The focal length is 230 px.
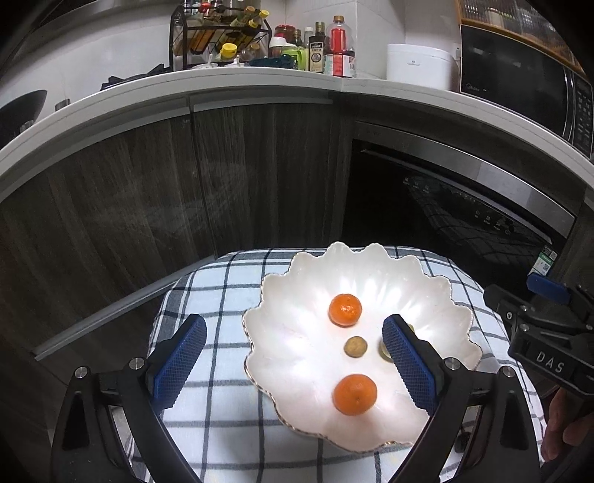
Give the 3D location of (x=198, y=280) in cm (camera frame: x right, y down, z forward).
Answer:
(-16.3, 4.7, 36.4)

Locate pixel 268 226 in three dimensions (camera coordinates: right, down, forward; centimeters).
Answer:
(-6.3, -6.5, 56.9)

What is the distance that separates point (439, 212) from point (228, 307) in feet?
1.580

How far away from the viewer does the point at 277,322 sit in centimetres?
27.7

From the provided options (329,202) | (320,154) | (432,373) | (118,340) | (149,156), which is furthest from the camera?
(329,202)

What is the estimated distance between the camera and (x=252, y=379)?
0.593 ft

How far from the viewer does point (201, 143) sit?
352 millimetres

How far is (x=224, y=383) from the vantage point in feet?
0.756

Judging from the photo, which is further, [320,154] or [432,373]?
[320,154]

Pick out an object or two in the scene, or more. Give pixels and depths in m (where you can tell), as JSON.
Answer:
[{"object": "white scalloped plate", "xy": [297, 356], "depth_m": 0.260}, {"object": "white counter", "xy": [259, 80], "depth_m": 0.331}, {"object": "small brown fruit", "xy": [356, 347], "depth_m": 0.250}, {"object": "green fruit", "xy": [384, 351]}, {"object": "checked cloth", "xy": [208, 282], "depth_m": 0.362}, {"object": "microwave", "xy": [520, 86]}]

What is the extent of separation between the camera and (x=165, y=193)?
0.353 m

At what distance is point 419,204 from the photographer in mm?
480

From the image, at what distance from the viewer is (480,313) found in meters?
0.288

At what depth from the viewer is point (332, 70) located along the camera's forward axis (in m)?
0.508

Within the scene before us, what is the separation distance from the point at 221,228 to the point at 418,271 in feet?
1.283

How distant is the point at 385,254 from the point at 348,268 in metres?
0.063

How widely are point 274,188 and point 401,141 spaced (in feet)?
1.055
